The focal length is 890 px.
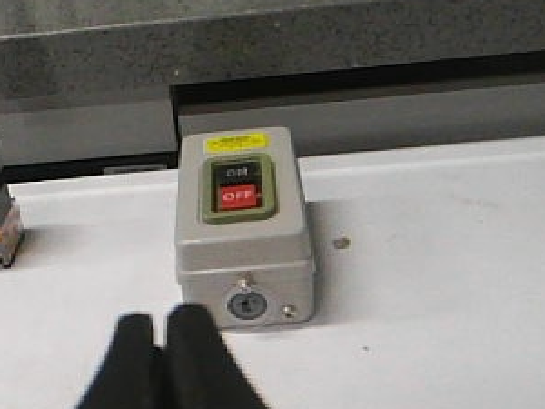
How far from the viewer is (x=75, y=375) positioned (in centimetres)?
38.2

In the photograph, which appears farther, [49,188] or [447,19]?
[49,188]

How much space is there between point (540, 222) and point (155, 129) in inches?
8.44

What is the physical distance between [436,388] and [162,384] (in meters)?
0.282

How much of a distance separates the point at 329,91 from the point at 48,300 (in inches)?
7.84

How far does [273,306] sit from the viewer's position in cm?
38.8

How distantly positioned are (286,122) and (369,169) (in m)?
0.055

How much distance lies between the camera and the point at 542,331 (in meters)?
0.384

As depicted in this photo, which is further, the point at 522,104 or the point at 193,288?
the point at 522,104

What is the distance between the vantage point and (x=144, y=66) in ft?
1.586

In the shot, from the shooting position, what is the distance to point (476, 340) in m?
0.381

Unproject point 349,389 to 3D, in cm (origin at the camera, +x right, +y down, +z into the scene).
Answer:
(3.0, 7.2, 36.3)

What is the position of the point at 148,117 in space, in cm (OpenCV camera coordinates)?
(-7.2, -5.1, 51.4)

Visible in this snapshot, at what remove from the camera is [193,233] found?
378mm

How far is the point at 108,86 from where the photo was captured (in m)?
0.489

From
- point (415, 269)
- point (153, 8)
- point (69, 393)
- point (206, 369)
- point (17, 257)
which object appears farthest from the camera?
point (153, 8)

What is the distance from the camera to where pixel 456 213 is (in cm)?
46.3

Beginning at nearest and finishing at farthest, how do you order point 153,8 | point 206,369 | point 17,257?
point 206,369
point 17,257
point 153,8

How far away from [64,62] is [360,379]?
0.238 metres

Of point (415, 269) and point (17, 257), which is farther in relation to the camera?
point (17, 257)

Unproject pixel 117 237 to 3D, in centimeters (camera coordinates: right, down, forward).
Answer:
(-8.3, 1.8, 47.1)

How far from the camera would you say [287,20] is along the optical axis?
47.2cm

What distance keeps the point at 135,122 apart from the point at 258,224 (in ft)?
0.540
